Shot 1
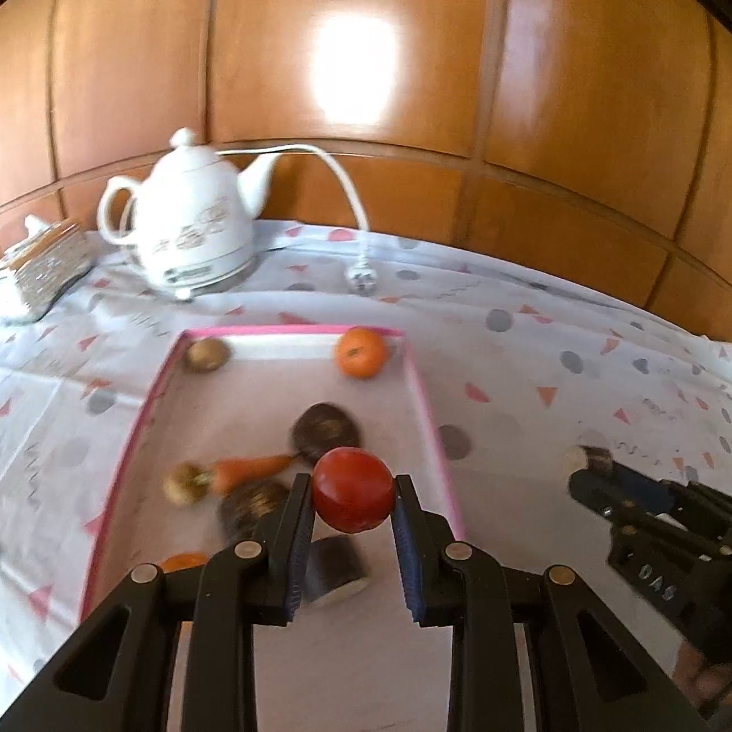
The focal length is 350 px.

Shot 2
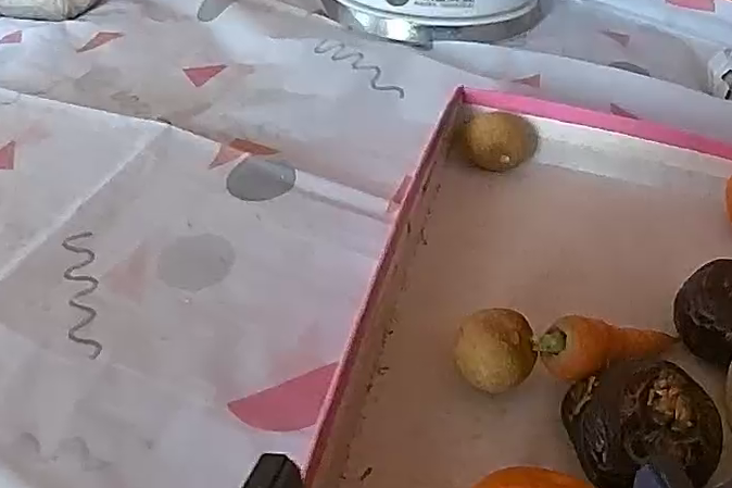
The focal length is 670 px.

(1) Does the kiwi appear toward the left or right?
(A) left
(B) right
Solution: (B) right
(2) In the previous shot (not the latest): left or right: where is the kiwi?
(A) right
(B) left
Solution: (B) left
